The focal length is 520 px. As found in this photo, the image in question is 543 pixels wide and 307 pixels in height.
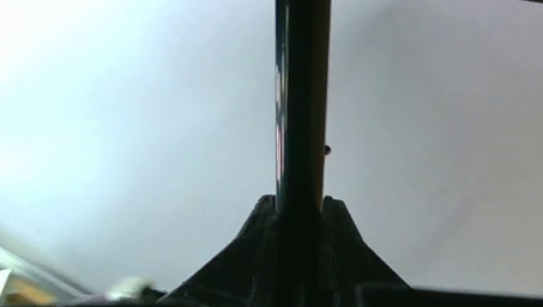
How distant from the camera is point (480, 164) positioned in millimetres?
573

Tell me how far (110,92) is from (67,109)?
0.07 m

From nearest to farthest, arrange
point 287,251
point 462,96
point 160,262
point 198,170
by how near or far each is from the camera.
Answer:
point 287,251, point 462,96, point 198,170, point 160,262

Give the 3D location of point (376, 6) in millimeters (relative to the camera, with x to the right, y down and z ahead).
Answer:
(110, -152, 525)

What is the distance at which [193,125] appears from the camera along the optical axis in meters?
0.61

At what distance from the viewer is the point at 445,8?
512 mm

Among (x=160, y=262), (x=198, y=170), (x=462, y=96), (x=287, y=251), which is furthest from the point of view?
(x=160, y=262)

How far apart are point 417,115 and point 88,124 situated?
396 mm

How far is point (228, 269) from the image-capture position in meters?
0.09

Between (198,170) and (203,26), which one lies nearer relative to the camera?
(203,26)

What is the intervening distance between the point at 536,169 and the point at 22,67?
2.002 feet

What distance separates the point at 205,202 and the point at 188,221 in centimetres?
4.2

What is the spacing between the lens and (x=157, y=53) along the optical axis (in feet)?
1.91

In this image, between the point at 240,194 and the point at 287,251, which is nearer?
the point at 287,251

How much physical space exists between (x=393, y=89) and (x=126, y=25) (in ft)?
0.99

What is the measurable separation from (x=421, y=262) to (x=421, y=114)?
20.0 centimetres

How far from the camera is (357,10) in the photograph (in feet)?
1.74

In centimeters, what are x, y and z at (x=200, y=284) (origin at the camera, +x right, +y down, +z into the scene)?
(-1.1, 2.1, 8.5)

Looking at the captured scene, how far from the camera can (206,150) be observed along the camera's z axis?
62.0 cm

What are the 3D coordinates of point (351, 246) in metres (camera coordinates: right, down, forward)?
(0.016, 0.018, 0.101)

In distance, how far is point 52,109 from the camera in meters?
0.65

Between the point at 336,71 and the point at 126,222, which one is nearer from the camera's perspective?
the point at 336,71

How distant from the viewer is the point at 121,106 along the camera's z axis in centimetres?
62.1
